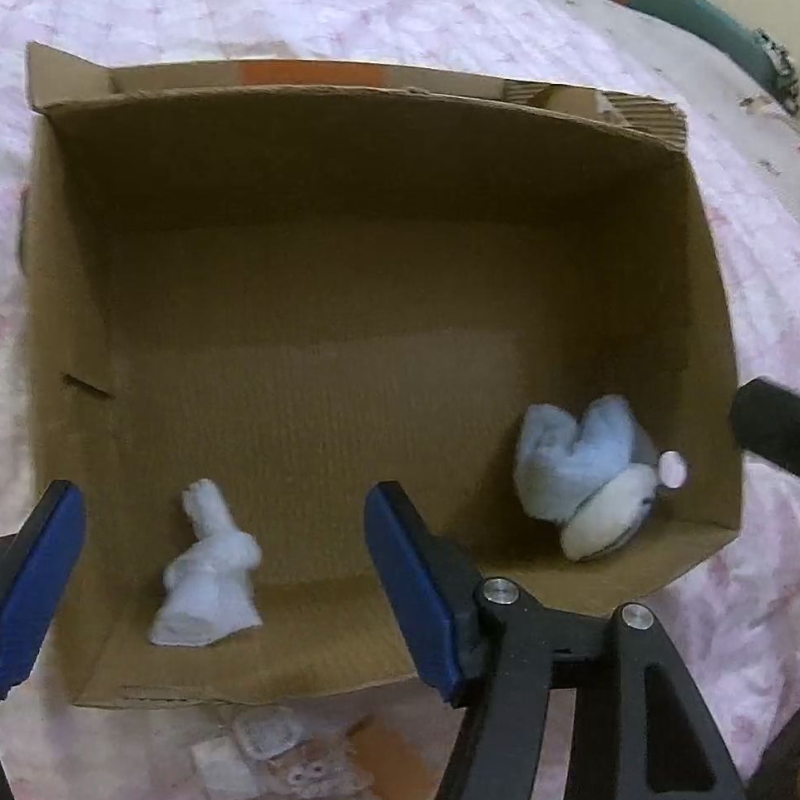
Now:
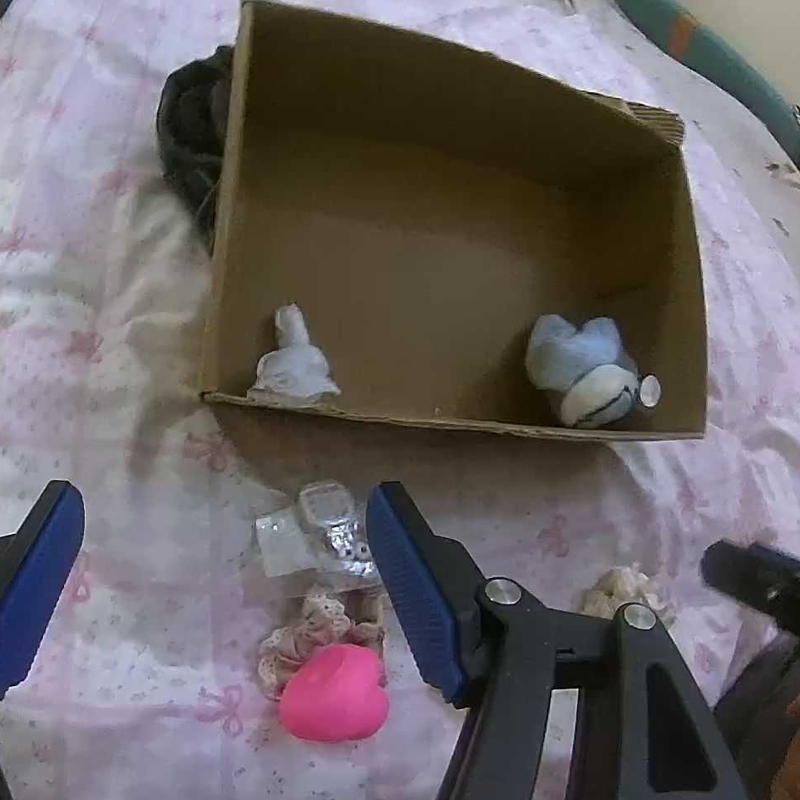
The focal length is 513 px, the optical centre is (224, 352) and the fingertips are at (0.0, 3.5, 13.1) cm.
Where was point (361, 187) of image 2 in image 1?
[272, 294]
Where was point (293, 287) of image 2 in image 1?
[201, 453]
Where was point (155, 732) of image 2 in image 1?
out of view
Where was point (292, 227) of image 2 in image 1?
[189, 373]
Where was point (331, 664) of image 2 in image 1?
out of view
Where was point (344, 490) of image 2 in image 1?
[288, 711]
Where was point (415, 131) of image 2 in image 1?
[331, 203]
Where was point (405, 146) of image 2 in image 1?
[324, 221]
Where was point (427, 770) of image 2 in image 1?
out of view
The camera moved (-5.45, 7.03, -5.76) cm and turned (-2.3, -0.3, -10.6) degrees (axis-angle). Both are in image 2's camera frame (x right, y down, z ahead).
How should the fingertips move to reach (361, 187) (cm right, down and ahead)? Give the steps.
Same point in image 1: (272, 294)
Lens distortion: too large to triangulate
Estimated depth: about 29.8 cm
Right of the camera: about 8.5 cm
Down from the camera: about -10.2 cm
Offset = (right, down, depth) - fingertips = (8.5, -10.2, 29.8) - (0.0, 3.5, 13.1) = (8.5, -13.7, 16.7) cm
Would closing now pinch that exact spot? no
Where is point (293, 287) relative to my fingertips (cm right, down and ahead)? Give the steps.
Same point in image 1: (201, 453)
Lens distortion: small
Without the rotation = (201, 453) rotated by (2.3, 0.3, 10.6) degrees = (188, 426)
Parallax in y = 426 - 287 = 139 px
Pixels from centre = 426 - 352 = 74 px
Depth = (focal length * move down - pixels from centre * move ahead) / parallax = (513 * 7.03 - 74 * (-5.76)) / 139 = (3606.39 - (-426.24)) / 139 = 4032.63 / 139 = 29.0 cm
Right of the camera = (x - centre x) * depth / focal length = (293 - 224) * 29.0 / 513 = 3.9 cm
Down from the camera = (y - centre y) * depth / focal length = (287 - 352) * 29.0 / 513 = -3.7 cm
Offset = (right, down, depth) - fingertips = (3.9, -3.7, 29.0) - (0.0, 3.5, 13.1) = (3.9, -7.2, 15.9) cm
Would closing now pinch that exact spot? no
